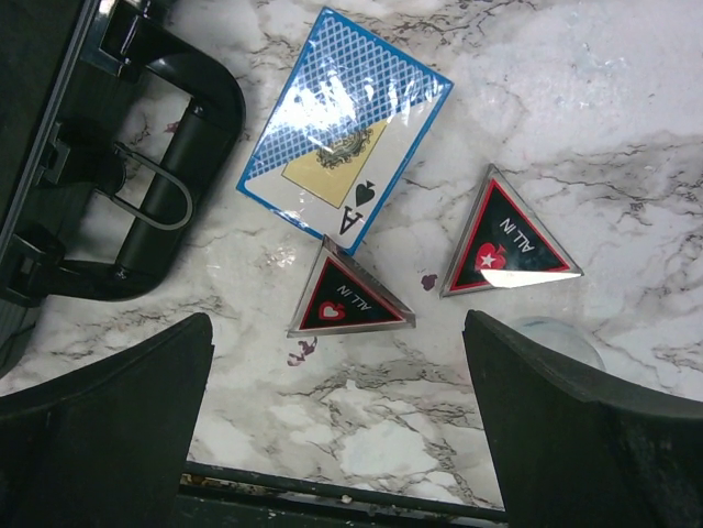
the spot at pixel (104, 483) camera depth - 8.5 centimeters
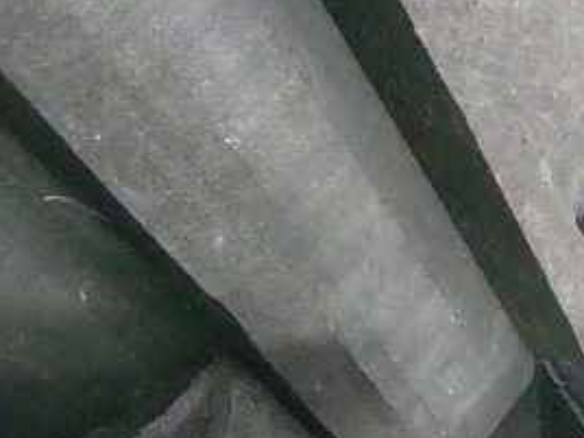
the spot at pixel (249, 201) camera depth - 12.7 centimeters
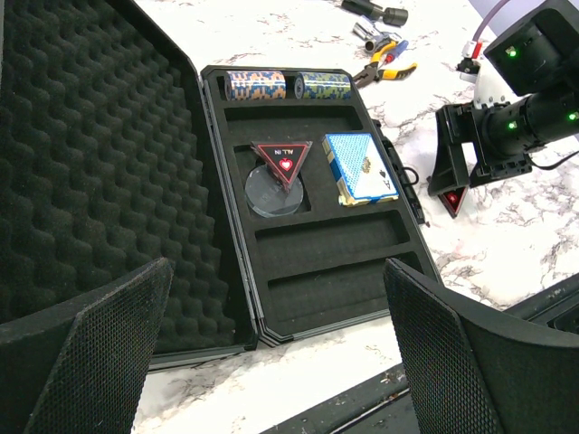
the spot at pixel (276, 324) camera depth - 31.8 centimeters
